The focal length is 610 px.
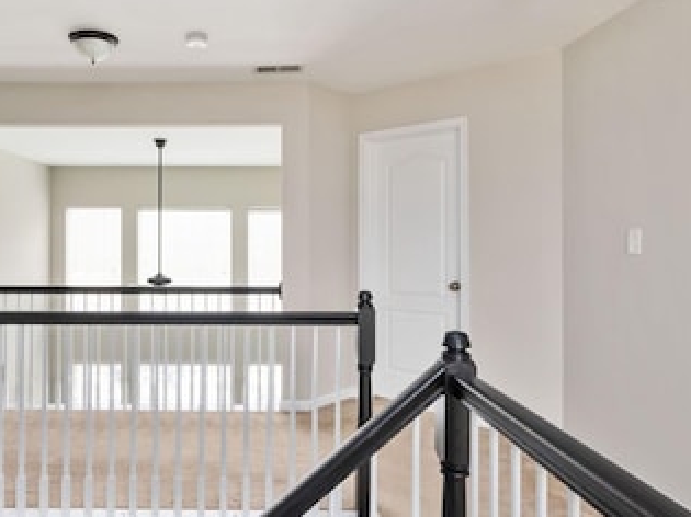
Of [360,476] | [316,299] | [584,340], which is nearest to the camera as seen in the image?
[360,476]

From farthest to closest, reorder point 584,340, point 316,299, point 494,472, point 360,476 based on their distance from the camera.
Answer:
point 316,299 > point 584,340 > point 360,476 > point 494,472

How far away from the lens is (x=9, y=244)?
596cm

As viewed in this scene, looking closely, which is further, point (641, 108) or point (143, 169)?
point (143, 169)

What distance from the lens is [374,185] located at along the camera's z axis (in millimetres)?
4608

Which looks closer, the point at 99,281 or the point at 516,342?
the point at 516,342

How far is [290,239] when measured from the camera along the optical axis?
4.27 meters

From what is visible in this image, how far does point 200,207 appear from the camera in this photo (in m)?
7.72

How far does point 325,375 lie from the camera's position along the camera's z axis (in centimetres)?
445

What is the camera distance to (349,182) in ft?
15.3

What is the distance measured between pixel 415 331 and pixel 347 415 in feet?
2.50

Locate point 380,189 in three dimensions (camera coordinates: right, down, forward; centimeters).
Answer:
(22, -51, 459)

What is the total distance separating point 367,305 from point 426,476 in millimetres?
1098

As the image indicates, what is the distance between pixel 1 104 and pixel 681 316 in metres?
4.20

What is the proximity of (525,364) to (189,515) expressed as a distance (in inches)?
91.6

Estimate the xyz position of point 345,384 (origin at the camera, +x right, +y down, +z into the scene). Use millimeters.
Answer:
(-40, 942, 4645)

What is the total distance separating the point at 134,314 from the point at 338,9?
177cm

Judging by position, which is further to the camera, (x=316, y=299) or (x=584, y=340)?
(x=316, y=299)

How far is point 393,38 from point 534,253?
1568mm

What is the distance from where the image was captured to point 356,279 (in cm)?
461

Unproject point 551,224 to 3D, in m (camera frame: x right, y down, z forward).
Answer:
(1.19, -0.21, 3.96)

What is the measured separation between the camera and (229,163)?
7.43 metres

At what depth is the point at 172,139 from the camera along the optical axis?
17.8 ft
